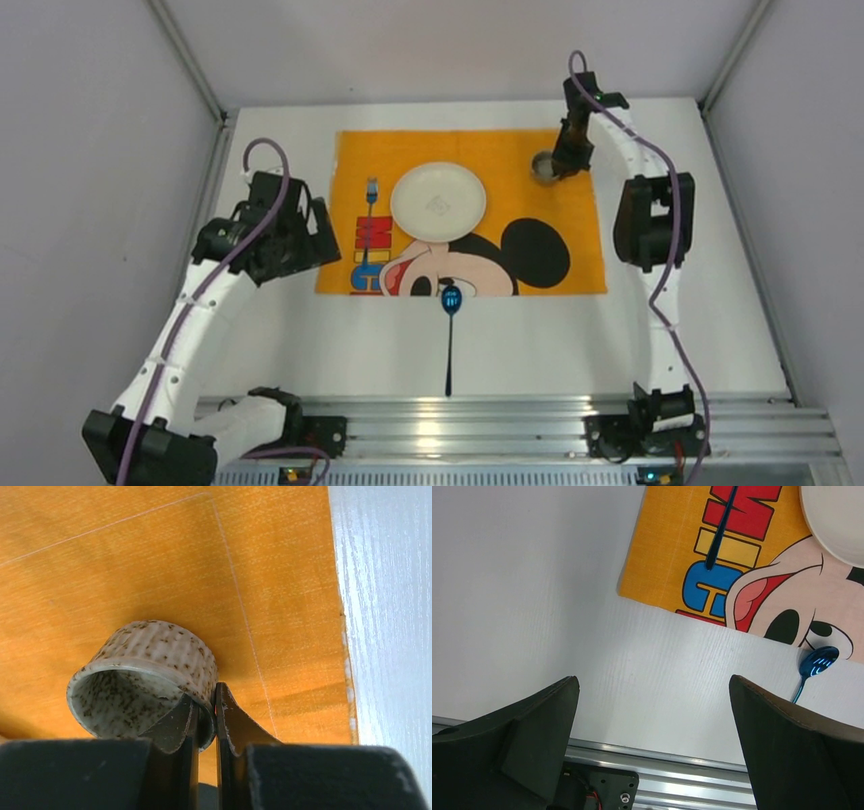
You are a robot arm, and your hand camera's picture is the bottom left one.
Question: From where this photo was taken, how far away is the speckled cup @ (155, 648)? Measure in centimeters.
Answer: 11.8 centimeters

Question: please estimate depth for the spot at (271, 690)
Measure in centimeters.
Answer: 16.0 centimeters

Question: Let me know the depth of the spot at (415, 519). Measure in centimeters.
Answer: 10.9 centimeters

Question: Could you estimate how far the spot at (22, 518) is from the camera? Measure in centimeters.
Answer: 12.9 centimeters

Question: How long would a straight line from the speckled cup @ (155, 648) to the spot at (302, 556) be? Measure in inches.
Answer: 3.1 inches

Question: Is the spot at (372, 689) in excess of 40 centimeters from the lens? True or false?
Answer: false

